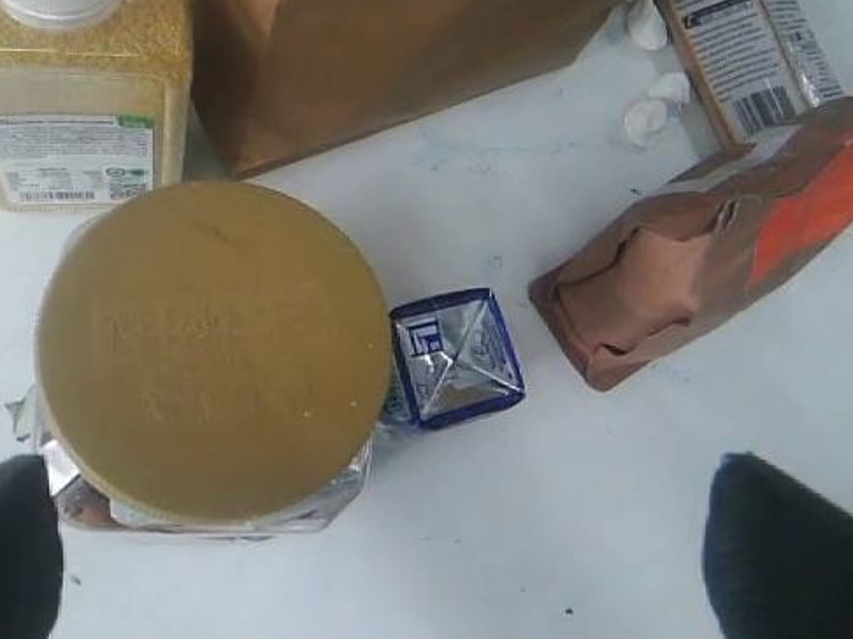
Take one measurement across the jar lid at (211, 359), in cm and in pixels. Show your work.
Physical size ≈ 9.0 cm
Edges: (35, 356), (389, 363)
Size in the image = √((389 − 35)² + (363 − 356)²) = 354 px
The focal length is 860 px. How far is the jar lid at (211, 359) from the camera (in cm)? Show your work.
Distance from the camera = focal length × physical size / size in the image = 860 × 9.0 / 354 = 21.9 cm
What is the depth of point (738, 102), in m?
0.47
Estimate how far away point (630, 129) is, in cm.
47.7
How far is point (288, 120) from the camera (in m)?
0.36
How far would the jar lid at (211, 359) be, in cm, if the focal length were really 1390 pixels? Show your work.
Distance from the camera = focal length × physical size / size in the image = 1390 × 9.0 / 354 = 35.3 cm
